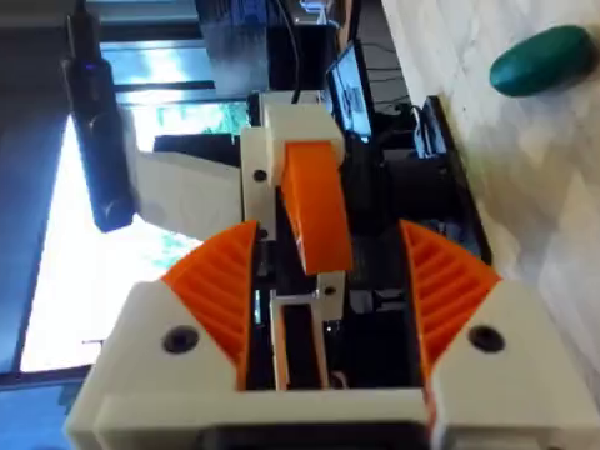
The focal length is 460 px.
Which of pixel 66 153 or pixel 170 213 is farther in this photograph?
pixel 66 153

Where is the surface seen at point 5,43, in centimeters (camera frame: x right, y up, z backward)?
(-196.3, 121.8, -312.8)

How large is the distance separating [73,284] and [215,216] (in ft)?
8.249

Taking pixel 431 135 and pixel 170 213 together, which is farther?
pixel 431 135

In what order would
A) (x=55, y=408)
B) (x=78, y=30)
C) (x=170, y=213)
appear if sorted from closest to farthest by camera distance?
(x=78, y=30)
(x=170, y=213)
(x=55, y=408)

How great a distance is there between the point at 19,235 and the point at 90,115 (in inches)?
103.60

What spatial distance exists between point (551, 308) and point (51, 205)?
2.845 m

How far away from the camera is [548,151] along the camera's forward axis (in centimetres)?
29.0

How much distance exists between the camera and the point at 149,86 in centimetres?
313.9

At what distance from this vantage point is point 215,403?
0.096 metres

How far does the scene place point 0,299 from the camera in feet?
7.805

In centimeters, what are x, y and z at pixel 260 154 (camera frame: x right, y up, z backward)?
(-2.3, 4.1, -26.5)

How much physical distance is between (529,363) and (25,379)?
2.579 m

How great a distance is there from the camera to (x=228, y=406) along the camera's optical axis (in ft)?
0.310

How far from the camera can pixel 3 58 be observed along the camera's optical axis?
3.072 metres

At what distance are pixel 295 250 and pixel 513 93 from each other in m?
0.172

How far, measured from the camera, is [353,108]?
35.30 inches

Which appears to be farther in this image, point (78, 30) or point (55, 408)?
point (55, 408)

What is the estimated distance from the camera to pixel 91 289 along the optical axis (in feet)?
8.280

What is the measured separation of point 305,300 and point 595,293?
6.96 inches

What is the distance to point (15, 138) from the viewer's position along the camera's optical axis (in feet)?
9.225

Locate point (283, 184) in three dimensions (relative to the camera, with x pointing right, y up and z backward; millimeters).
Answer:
(-8, 21, -234)

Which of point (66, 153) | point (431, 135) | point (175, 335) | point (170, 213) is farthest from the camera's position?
point (66, 153)
